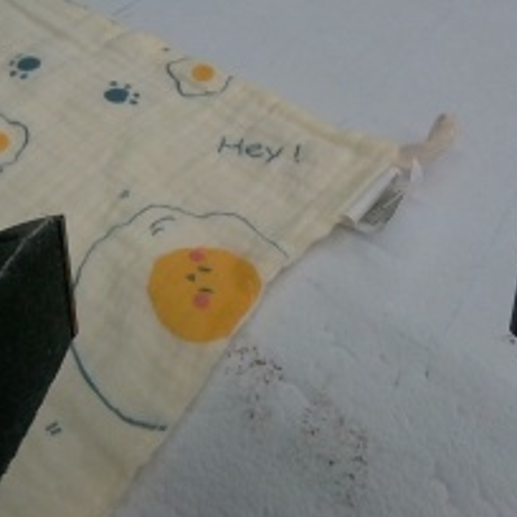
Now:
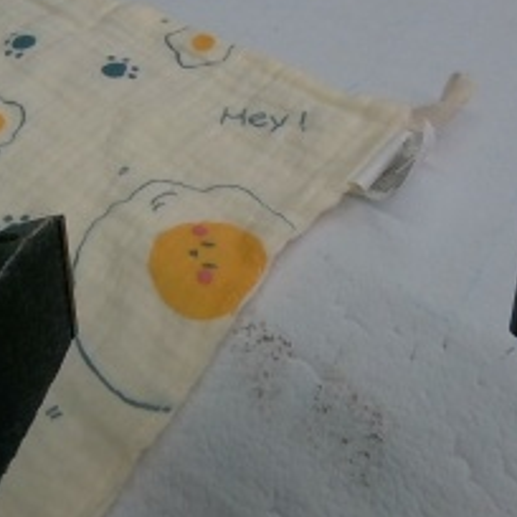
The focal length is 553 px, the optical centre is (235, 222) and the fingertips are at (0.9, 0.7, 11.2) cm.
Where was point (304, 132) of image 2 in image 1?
[298, 164]
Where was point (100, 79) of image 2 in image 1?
[102, 104]
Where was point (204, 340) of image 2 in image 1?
[199, 362]
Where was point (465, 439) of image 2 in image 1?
[444, 464]
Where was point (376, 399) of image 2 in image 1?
[361, 423]
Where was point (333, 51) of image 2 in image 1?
[326, 87]
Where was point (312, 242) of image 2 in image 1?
[304, 270]
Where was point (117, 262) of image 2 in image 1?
[117, 283]
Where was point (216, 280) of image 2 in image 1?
[212, 304]
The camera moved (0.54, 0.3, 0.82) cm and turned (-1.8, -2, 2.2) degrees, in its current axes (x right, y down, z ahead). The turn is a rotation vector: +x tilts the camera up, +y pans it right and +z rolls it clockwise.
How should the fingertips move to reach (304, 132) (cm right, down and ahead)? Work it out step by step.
Same point in image 1: (298, 164)
Lens distortion: small
Corrected for the turn = (298, 164) rotated by (1.8, 2, -2.2) degrees = (315, 143)
Parallax in x = 315 − 304 = 11 px
Pixels from centre = 315 − 235 = 80 px
Depth = (focal length × move right − pixels from centre × move ahead) ÷ parallax = (553 × 0.54 − 80 × 0.82) ÷ 11 = (298.62 − 65.6) ÷ 11 = 233.02 ÷ 11 = 21.2 cm
Right of the camera = (x − centre x) × depth ÷ focal length = (304 − 235) × 21.2 ÷ 553 = 2.6 cm
Down from the camera = (y − centre y) × depth ÷ focal length = (132 − 222) × 21.2 ÷ 553 = -3.5 cm
From the fingertips = (right, down, depth) − fingertips = (2.6, -3.5, 21.2) − (0.9, 0.7, 11.2) = (1.7, -4.2, 10.0) cm
Between the fingers? no
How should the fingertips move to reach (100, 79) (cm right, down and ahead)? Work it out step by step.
Same point in image 1: (102, 104)
Lens distortion: small
Corrected for the turn = (102, 104) rotated by (1.8, 2, -2.2) degrees = (117, 92)
Parallax in x = 117 − 100 = 17 px
Pixels from centre = 117 − 235 = -118 px
Depth = (focal length × move right − pixels from centre × move ahead) ÷ parallax = (553 × 0.54 − (-118) × 0.82) ÷ 17 = (298.62 − (-96.76)) ÷ 17 = 395.38 ÷ 17 = 23.3 cm
Right of the camera = (x − centre x) × depth ÷ focal length = (100 − 235) × 23.3 ÷ 553 = -5.7 cm
Down from the camera = (y − centre y) × depth ÷ focal length = (79 − 222) × 23.3 ÷ 553 = -6.0 cm
From the fingertips = (right, down, depth) − fingertips = (-5.7, -6.0, 23.3) − (0.9, 0.7, 11.2) = (-6.6, -6.7, 12.1) cm
Between the fingers? no
